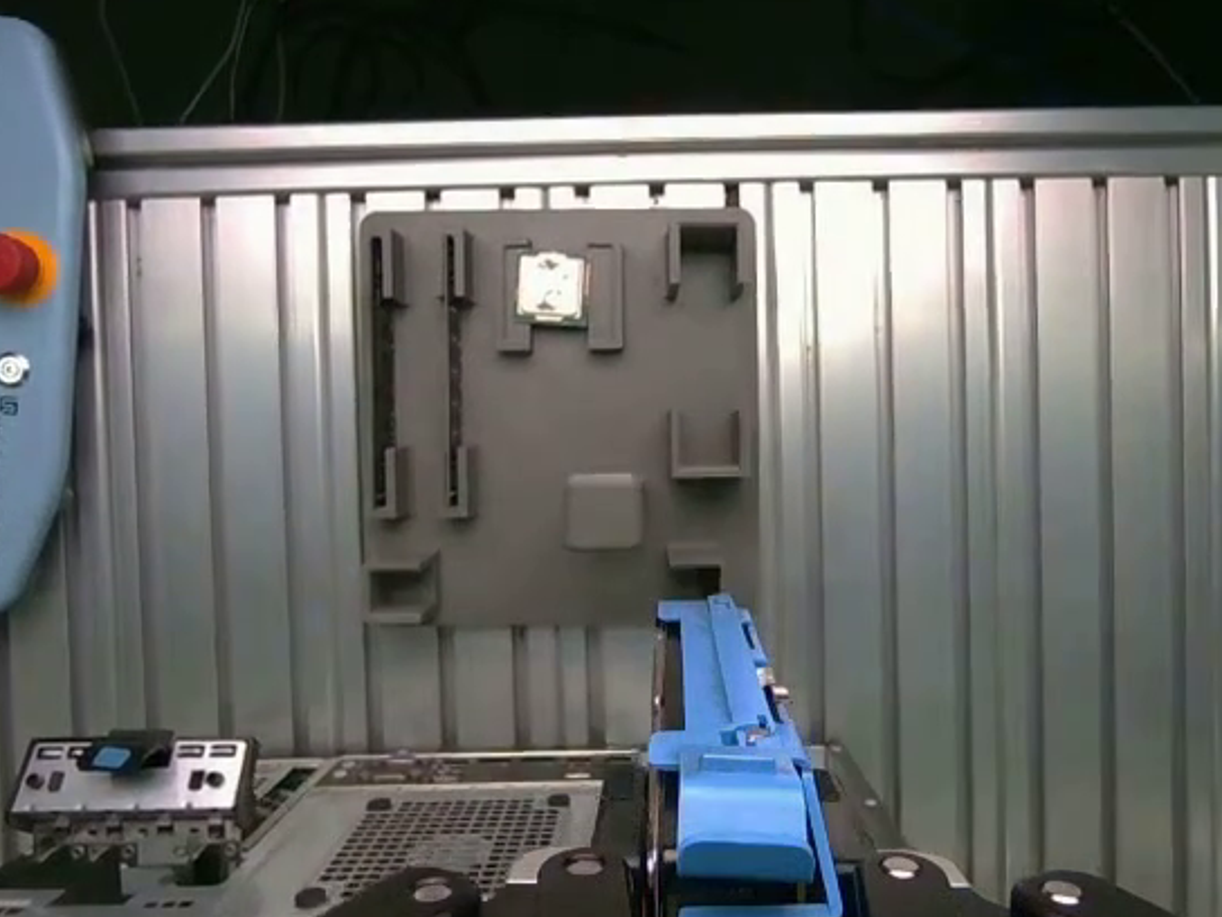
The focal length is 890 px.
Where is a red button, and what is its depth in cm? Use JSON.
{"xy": [1, 266], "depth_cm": 41.6}
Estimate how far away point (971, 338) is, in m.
0.479
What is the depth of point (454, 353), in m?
0.457
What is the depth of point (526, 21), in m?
1.301
